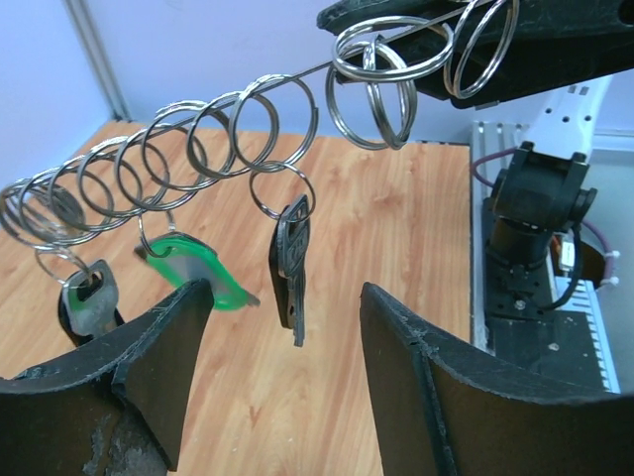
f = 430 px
Query: What depth would a depth sensor at the camera report for point x=513, y=185? Report lengths in cm.
Result: about 45.3 cm
Query: How far off is point x=109, y=260 from whoever took this picture? Report lengths in cm.
Result: about 58.2 cm
Query: Work out how far point x=513, y=185 is from point x=429, y=247. Report lengths in cm.
Result: about 14.7 cm
